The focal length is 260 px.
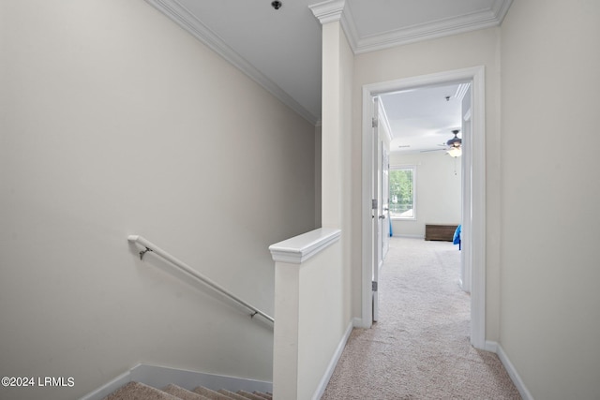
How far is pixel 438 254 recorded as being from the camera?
5449 mm

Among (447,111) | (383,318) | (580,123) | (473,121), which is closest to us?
(580,123)

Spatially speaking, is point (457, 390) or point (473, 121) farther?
point (473, 121)

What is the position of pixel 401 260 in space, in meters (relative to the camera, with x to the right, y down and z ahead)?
(1.88, 1.13, 4.89)

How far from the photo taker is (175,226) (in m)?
1.95

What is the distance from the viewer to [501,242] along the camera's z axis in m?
1.84

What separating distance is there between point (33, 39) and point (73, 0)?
329mm

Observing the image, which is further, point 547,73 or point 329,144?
point 329,144

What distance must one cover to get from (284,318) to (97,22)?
186 centimetres

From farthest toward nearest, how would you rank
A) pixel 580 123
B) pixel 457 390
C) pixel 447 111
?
pixel 447 111
pixel 457 390
pixel 580 123

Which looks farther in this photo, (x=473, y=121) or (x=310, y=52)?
(x=310, y=52)

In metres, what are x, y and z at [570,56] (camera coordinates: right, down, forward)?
(1.09, -0.58, 1.07)

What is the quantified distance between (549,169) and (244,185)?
2.32 m

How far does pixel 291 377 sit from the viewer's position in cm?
114

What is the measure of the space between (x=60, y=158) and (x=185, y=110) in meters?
0.92

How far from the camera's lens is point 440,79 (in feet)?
6.68

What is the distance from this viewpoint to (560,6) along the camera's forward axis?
1132 mm

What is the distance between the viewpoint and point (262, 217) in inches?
122

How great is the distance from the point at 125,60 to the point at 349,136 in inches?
62.3

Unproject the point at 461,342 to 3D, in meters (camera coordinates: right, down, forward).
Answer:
(1.23, 1.08, 2.01)

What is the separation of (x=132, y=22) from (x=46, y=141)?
931mm

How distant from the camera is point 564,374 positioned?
1069 millimetres

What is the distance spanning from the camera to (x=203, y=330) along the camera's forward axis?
2182mm
